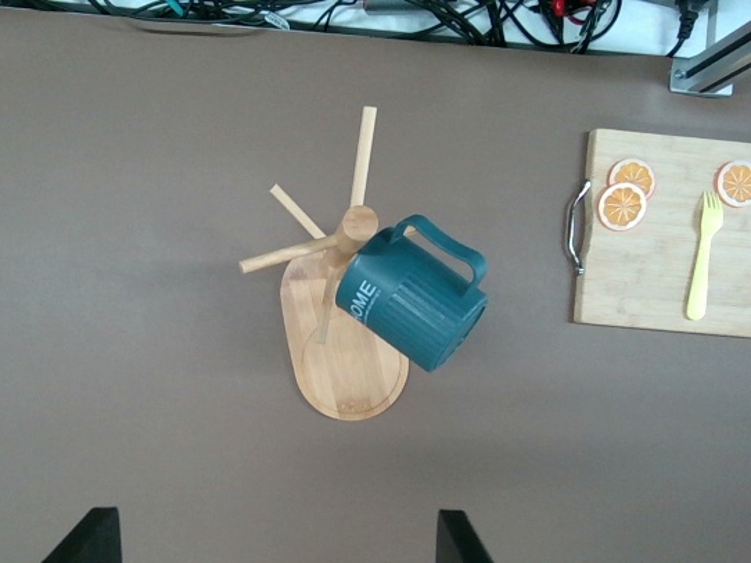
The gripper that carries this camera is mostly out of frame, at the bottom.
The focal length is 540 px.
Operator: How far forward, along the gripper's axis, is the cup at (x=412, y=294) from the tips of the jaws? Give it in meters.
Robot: Approx. 0.246 meters.
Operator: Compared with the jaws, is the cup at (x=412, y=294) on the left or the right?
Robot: Right.
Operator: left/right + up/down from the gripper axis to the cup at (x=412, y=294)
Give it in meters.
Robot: Right by 0.085 meters, up by 0.074 meters.
